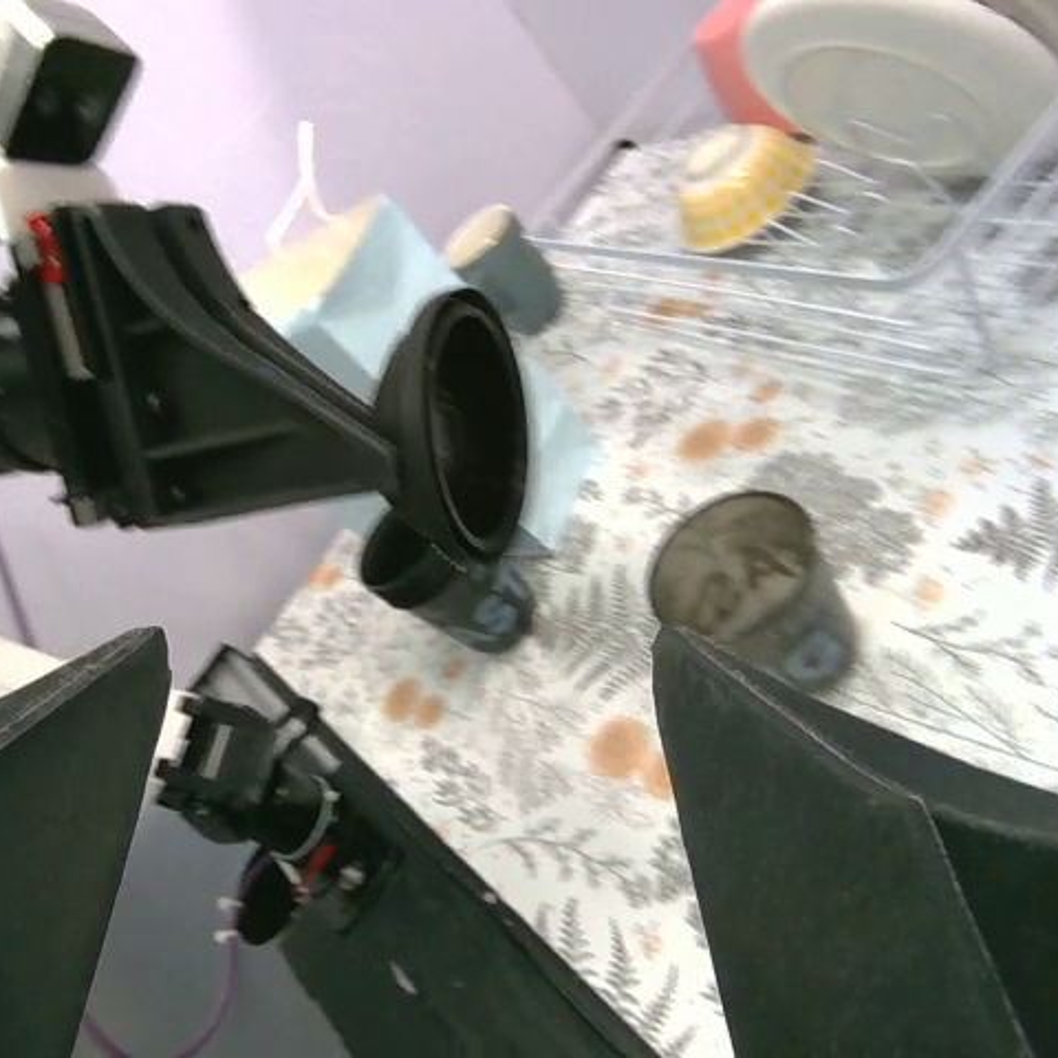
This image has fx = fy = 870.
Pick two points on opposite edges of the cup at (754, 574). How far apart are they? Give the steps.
Real size ≈ 10.0 cm
Edges: (671, 534), (853, 622)
Apparent size = √((853 − 671)² + (622 − 534)²) = 202 px
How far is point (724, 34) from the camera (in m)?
0.69
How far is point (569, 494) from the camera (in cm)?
68.1
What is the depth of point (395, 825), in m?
0.62
